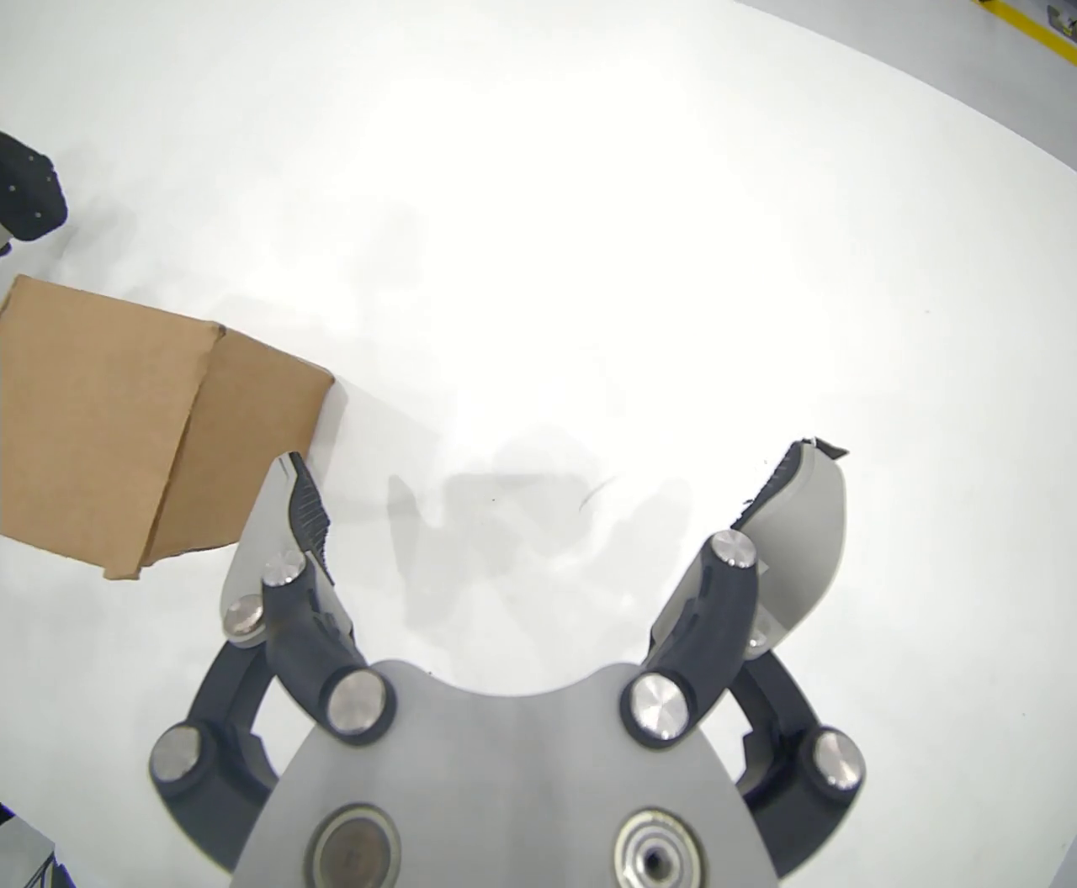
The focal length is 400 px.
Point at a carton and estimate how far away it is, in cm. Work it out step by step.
Pixel: (126, 419)
Edges: (109, 579), (174, 314)
Span in the image = √((174 - 109)² + (579 - 314)²) = 273 px
Actual span ≈ 8.3 cm
Distance = focal length × actual span / span in the image = 400 × 8.3 / 273 = 12.2 cm
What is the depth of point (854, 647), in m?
0.18
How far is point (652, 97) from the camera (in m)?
0.21
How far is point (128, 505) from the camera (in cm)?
11.7
